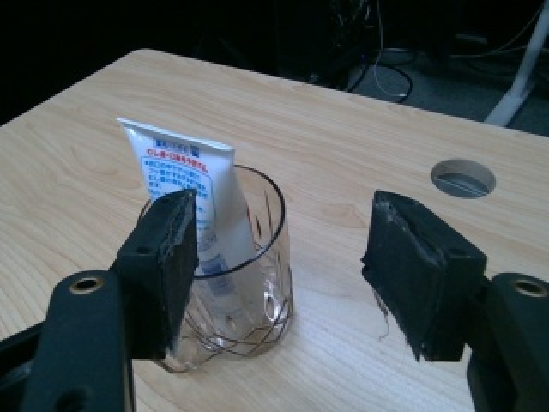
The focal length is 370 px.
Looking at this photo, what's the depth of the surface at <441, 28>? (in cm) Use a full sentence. Looking through the camera, the surface at <441, 28> is about 142.6cm away.
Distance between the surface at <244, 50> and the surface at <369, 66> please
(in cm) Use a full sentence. The distance separating the surface at <244, 50> and the surface at <369, 66> is roughly 63.5cm.
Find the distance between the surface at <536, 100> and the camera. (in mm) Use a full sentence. The z-distance from the camera to the surface at <536, 100> is 1474mm.
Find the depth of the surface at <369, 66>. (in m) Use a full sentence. The surface at <369, 66> sits 1.810m from the camera.
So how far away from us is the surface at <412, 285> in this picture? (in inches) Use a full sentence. Relative to the camera, the surface at <412, 285> sits at a depth of 3.2in.
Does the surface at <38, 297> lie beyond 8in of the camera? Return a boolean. True
